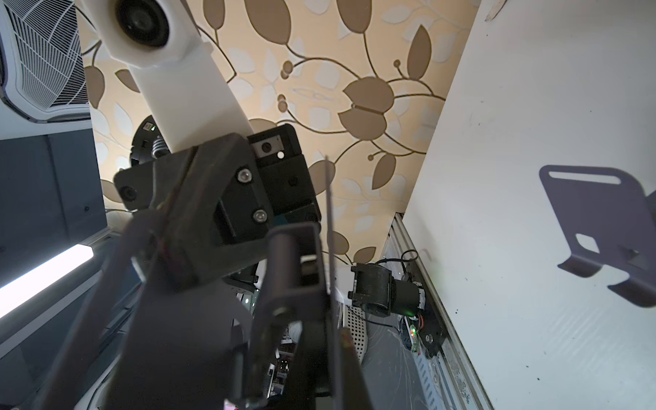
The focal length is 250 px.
straight-line distance the surface at 171,112 to the surface at 507,365: 40.2 cm
farther of the surface at 461,167 and the surface at 171,112: the surface at 461,167
which farther the surface at 203,18 or the surface at 174,103: the surface at 203,18
